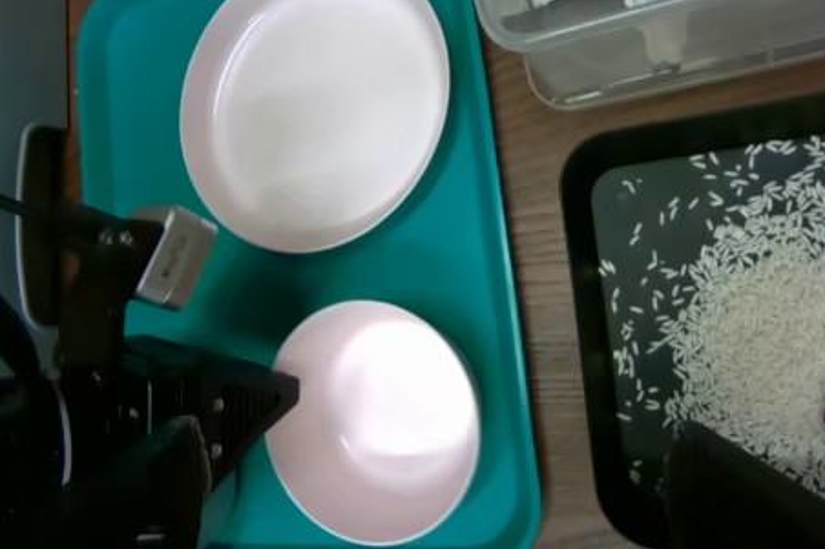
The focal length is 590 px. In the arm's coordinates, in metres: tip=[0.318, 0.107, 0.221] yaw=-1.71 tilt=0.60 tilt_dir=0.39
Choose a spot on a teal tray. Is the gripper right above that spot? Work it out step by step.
Teal tray: at (428, 265)
Spot straight below the gripper: (579, 337)
Error right in the image ~ -0.085 m
Error up in the image ~ 0.038 m
Image right, in the arm's axes = (cos(yaw), sin(yaw)) = (cos(-1.71), sin(-1.71)) = (-0.139, -0.990)
Image up, in the arm's axes = (-sin(yaw), cos(yaw)) = (0.990, -0.139)
Move = error right * image right + error up * image up = -0.085 * (-0.139, -0.990) + 0.038 * (0.990, -0.139) = (0.049, 0.079) m
Target = tip + move = (0.318, 0.107) + (0.049, 0.079) = (0.367, 0.186) m
Distance to move = sqrt(0.049**2 + 0.079**2) = 0.093 m
Lined up (within 0.02 m)? 0.093 >= 0.02, so no
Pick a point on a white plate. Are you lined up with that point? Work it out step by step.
White plate: at (318, 72)
Spot straight below the gripper: (579, 337)
Error right in the image ~ -0.158 m
Error up in the image ~ 0.160 m
Image right, in the arm's axes = (cos(yaw), sin(yaw)) = (cos(-1.71), sin(-1.71)) = (-0.139, -0.990)
Image up, in the arm's axes = (-sin(yaw), cos(yaw)) = (0.990, -0.139)
Move = error right * image right + error up * image up = -0.158 * (-0.139, -0.990) + 0.160 * (0.990, -0.139) = (0.180, 0.134) m
Target = tip + move = (0.318, 0.107) + (0.180, 0.134) = (0.498, 0.241) m
Distance to move = sqrt(0.180**2 + 0.134**2) = 0.224 m
Lined up (within 0.02 m)? 0.224 >= 0.02, so no
